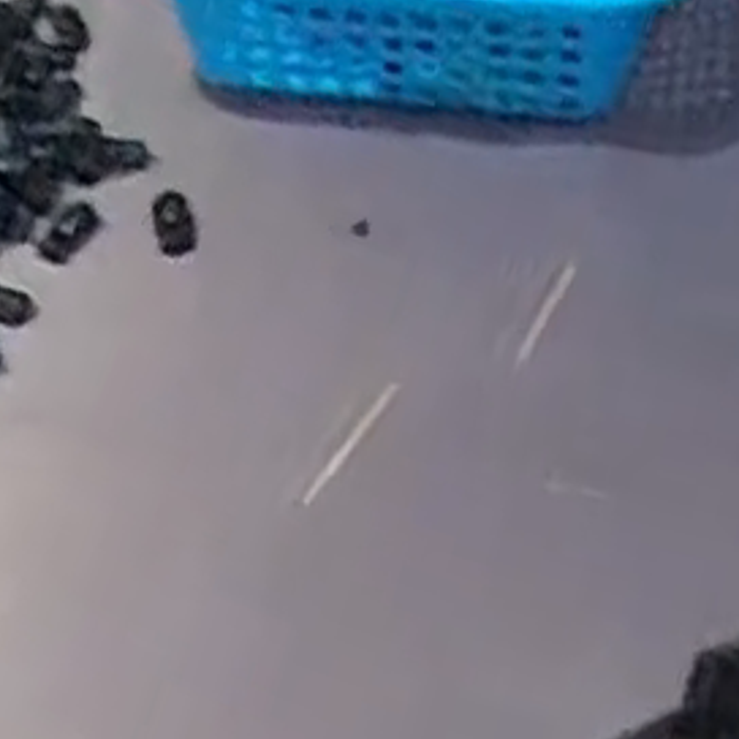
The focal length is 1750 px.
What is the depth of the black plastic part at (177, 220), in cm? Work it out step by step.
Edge pixels: (166, 190), (182, 257)
Actual size ~ 2.5 cm
Size in the image = sqrt((182 - 166)**2 + (257 - 190)**2) = 69 px
Distance = focal length * actual size / size in the image = 1750 * 2.5 / 69 = 63.4 cm
